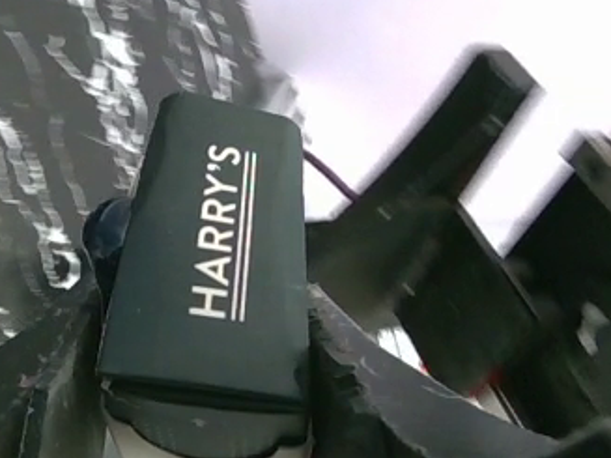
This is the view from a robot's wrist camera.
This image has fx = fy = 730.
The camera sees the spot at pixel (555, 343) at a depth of 0.222 m.
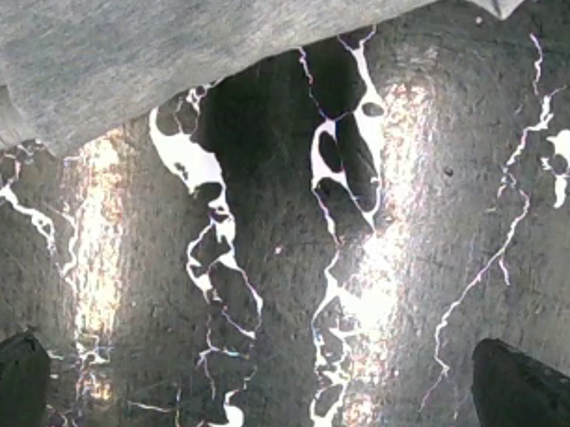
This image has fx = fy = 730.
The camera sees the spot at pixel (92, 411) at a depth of 0.268 m.
